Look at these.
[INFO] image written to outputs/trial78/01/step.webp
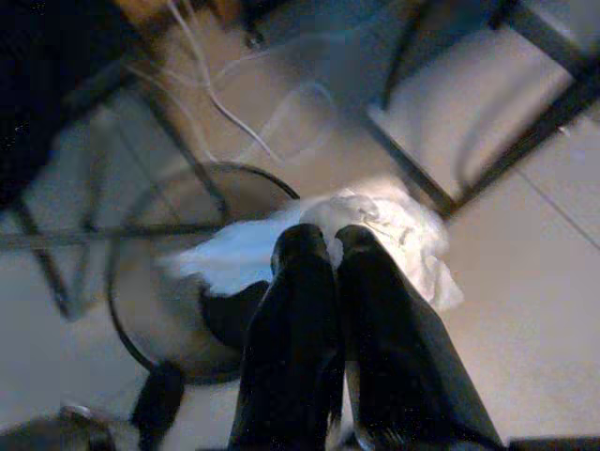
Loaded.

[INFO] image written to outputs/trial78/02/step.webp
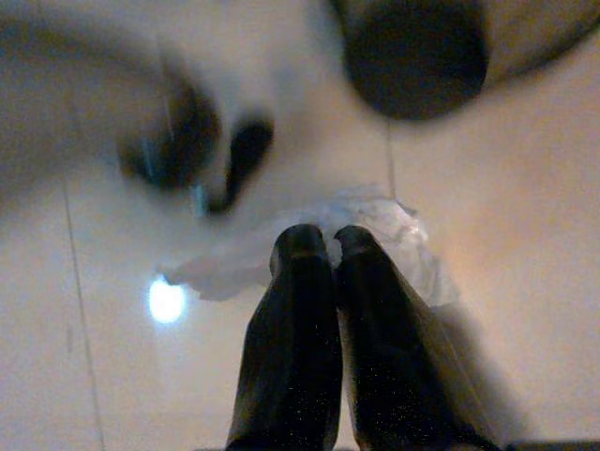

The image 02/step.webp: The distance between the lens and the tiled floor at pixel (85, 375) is 708 millimetres.
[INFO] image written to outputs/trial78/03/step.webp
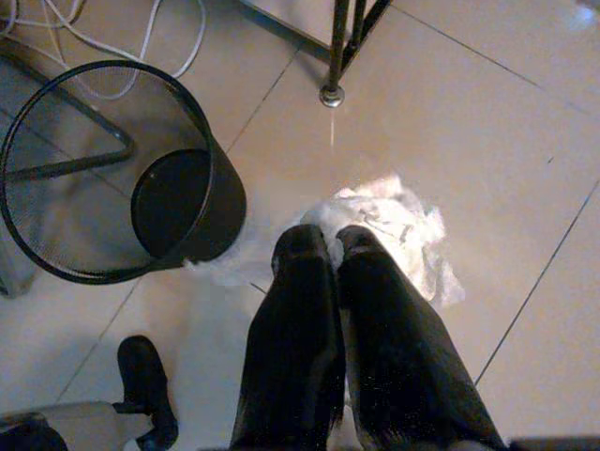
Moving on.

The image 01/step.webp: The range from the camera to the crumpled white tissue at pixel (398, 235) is 115 millimetres.
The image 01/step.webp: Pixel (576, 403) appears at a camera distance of 621 millimetres.
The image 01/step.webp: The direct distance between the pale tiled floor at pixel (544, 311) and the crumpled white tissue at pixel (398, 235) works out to 704 millimetres.
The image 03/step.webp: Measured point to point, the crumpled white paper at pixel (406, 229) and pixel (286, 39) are 703 millimetres apart.
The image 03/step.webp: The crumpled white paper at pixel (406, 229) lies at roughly 118 millimetres from the camera.
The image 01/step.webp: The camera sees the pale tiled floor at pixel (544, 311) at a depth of 668 millimetres.
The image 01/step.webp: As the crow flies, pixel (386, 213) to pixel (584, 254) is 780 millimetres.
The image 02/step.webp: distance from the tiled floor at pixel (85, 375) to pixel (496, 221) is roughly 788 millimetres
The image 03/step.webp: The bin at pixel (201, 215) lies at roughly 428 millimetres from the camera.
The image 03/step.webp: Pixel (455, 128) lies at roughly 684 millimetres from the camera.
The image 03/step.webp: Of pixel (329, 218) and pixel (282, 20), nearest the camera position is pixel (329, 218).
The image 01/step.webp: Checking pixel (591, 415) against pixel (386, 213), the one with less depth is pixel (386, 213).
